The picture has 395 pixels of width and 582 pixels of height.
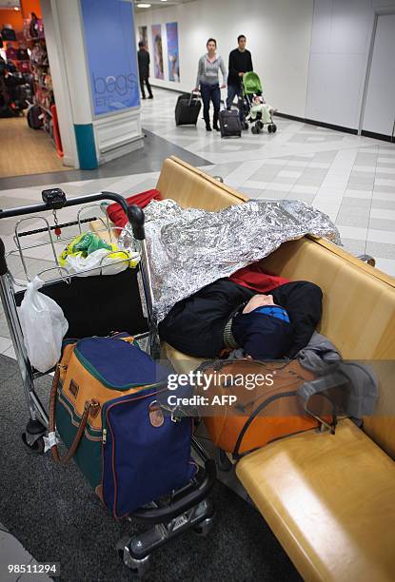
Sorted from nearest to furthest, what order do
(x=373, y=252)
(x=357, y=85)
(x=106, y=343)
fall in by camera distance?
(x=106, y=343)
(x=373, y=252)
(x=357, y=85)

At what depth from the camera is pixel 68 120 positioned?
6457 millimetres

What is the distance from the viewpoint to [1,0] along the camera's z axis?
42.9 feet

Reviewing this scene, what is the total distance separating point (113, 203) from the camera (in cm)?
323

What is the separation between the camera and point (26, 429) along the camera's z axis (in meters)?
1.98

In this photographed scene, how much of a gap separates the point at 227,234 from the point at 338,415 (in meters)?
1.04

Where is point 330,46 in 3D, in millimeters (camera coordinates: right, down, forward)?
(2686, -4941, 8609)

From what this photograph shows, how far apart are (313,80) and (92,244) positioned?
8.96m

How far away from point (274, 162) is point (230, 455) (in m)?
5.94

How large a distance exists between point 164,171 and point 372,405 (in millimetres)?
2635

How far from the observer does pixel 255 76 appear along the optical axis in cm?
864

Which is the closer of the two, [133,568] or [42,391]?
[133,568]

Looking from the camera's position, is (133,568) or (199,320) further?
(199,320)

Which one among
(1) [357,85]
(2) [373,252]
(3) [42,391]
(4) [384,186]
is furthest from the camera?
(1) [357,85]

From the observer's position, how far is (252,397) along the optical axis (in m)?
1.46

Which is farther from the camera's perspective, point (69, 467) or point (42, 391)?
point (42, 391)

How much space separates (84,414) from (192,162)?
19.2 ft

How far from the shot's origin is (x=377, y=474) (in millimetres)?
1354

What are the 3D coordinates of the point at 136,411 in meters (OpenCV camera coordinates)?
(-0.19, 0.38, 1.36)

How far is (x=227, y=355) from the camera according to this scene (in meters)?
1.86

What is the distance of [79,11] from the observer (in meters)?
5.62

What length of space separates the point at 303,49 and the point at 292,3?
3.17ft

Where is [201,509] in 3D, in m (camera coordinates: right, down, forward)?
(0.01, 0.80, 1.57)
